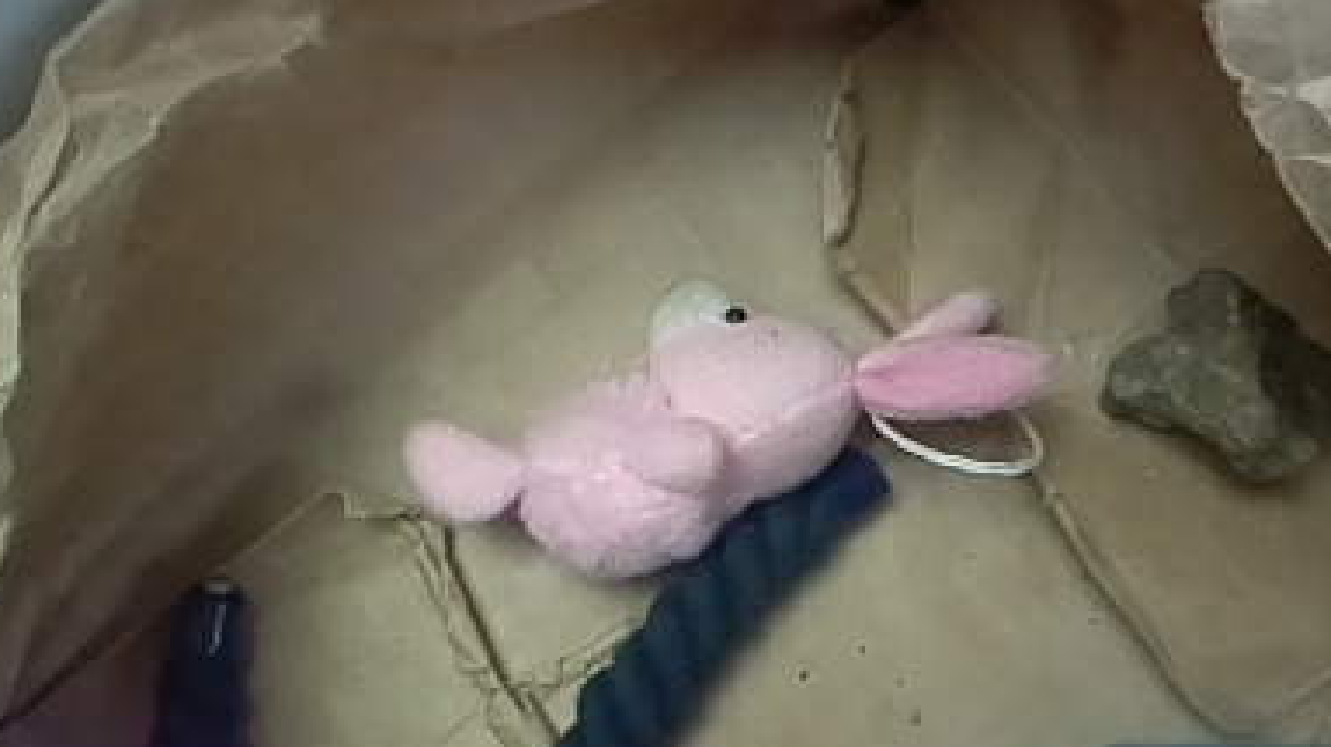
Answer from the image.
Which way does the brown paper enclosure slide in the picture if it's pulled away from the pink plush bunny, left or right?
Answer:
Left
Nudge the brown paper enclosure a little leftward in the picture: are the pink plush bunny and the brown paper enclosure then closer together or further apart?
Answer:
Further apart
